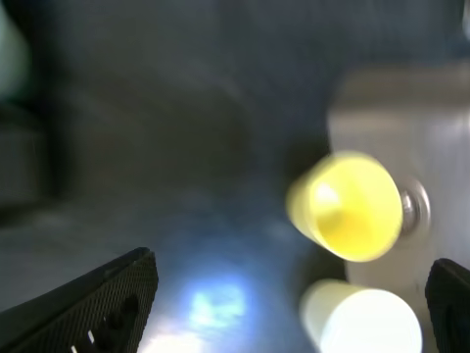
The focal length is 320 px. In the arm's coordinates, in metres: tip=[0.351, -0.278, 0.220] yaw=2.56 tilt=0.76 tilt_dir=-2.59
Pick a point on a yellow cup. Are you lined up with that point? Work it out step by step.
Yellow cup: at (345, 207)
Where the gripper would land if it went straight down: (206, 259)
Gap right in the picture ≈ 0.115 m
Gap up in the picture ≈ 0.049 m
Picture right, in the arm's axes = (cos(yaw), sin(yaw)) = (cos(2.56), sin(2.56)) = (-0.836, 0.549)
Picture up, in the arm's axes = (-sin(yaw), cos(yaw)) = (-0.549, -0.836)
Move = gap right · picture right + gap up · picture up = 0.115 · (-0.836, 0.549) + 0.049 · (-0.549, -0.836) = (-0.123, 0.022) m
Target = tip + move = (0.351, -0.278) + (-0.123, 0.022) = (0.228, -0.256) m
Distance to move = √((-0.123)² + 0.022²) = 0.125 m
Lined up (within 0.02 m)? 0.125 ≥ 0.02, so no
